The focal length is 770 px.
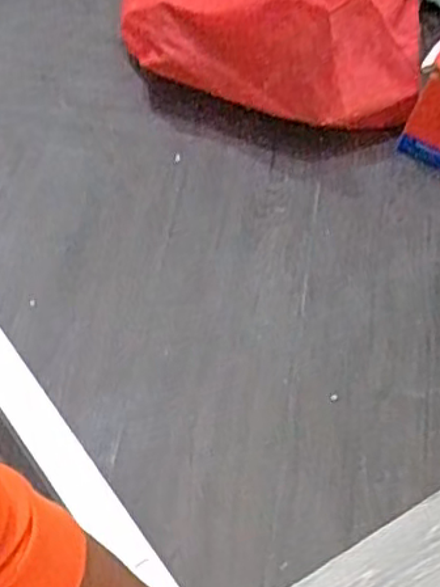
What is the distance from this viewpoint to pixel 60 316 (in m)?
0.771

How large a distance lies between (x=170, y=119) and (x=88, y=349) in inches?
12.13

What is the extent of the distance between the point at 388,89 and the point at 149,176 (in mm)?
275

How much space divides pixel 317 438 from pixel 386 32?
454 millimetres

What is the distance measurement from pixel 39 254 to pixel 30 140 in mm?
149

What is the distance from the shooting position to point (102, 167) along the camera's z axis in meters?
0.878

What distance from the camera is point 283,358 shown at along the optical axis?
0.767 metres

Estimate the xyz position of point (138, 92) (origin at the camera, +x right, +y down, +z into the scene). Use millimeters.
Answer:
(-98, -227, 939)

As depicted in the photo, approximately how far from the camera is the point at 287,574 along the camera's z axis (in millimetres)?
650

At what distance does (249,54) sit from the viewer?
865mm

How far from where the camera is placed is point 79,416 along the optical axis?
2.322ft

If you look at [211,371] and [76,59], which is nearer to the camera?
[211,371]

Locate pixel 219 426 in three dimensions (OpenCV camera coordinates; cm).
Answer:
(-0.1, 12.4, 71.6)

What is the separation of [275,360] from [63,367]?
0.206 meters

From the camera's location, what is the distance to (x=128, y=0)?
0.975m

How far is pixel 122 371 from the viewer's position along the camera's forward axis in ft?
2.436

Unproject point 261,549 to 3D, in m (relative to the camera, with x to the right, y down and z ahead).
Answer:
(0.037, 0.223, 0.659)

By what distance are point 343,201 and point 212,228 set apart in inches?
5.93

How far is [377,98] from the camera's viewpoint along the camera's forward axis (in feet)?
3.026
